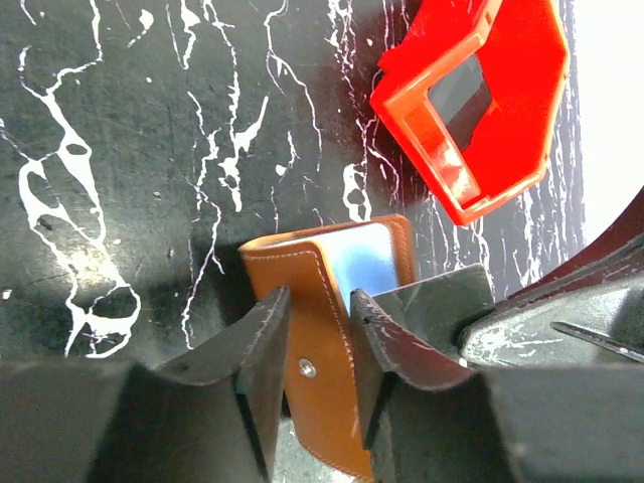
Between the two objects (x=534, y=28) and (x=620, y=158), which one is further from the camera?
(x=620, y=158)

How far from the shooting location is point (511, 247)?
43.3 cm

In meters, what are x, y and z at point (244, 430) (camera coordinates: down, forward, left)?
(0.039, 0.082, 0.017)

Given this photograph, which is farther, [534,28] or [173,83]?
[534,28]

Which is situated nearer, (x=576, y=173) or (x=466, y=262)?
(x=466, y=262)

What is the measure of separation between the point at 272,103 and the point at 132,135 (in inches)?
3.07

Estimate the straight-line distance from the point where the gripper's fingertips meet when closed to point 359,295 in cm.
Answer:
2.0

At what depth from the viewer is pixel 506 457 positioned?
36 mm

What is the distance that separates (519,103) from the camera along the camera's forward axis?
320 millimetres

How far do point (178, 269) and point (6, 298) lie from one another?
0.200ft

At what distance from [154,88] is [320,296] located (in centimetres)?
11.6

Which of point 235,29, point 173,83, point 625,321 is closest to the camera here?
point 625,321

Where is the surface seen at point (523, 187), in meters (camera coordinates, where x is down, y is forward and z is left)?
(-0.041, 0.277, -0.142)

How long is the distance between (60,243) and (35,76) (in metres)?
0.060

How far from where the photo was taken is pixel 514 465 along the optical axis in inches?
1.35

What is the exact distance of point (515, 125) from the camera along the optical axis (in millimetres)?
307

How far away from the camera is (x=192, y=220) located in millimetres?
179

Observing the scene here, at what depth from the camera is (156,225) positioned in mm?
168

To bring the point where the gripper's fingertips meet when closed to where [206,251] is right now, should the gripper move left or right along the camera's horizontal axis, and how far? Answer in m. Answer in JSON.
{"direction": "left", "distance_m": 0.053}

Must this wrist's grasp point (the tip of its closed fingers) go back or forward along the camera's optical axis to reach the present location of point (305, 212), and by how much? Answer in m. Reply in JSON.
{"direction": "forward", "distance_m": 0.077}

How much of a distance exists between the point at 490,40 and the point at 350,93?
15.8 centimetres

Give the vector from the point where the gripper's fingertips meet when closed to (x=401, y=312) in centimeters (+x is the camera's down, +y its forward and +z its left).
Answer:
(0.6, -0.3, -3.1)

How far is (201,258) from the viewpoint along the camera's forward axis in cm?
18.2

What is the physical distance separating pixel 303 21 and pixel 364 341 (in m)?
0.199

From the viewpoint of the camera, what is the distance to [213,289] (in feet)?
0.611

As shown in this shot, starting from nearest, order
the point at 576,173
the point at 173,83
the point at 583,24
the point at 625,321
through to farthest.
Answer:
the point at 625,321, the point at 173,83, the point at 576,173, the point at 583,24

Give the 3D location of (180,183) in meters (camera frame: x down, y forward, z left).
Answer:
(-0.028, 0.176, 0.064)
